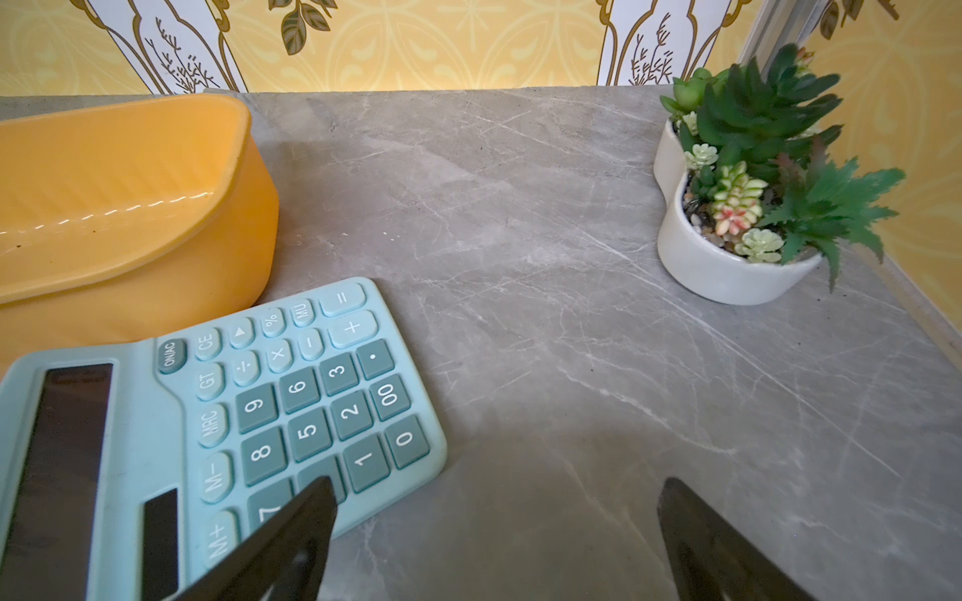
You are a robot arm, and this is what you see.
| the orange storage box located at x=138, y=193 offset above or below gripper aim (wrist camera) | Up 4.2 cm |
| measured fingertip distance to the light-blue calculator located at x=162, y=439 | 14.3 cm |
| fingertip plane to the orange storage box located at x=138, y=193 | 20.4 cm |
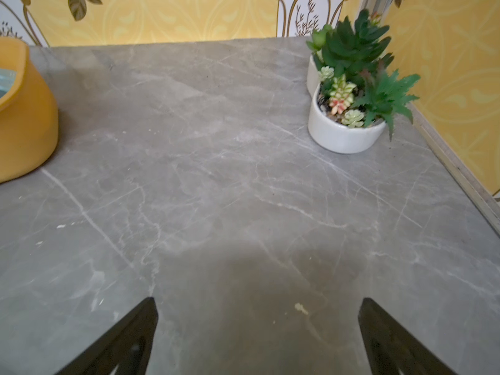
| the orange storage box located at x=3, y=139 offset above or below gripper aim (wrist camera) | Up 4.1 cm |
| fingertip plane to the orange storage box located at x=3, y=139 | 11.7 cm |
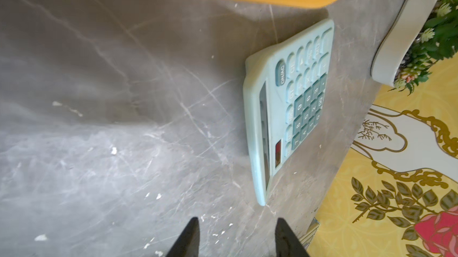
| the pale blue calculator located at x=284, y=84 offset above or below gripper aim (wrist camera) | Up 5.2 cm |
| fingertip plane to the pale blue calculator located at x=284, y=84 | 7.8 cm |
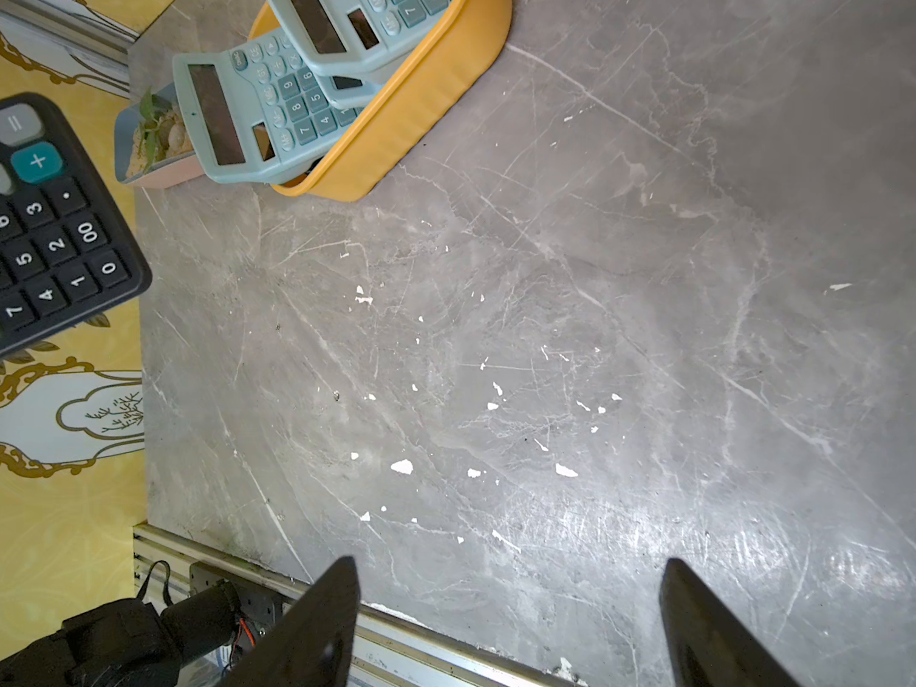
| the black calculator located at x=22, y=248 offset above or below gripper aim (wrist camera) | Up 3.0 cm |
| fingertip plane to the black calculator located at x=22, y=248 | 16.6 cm |
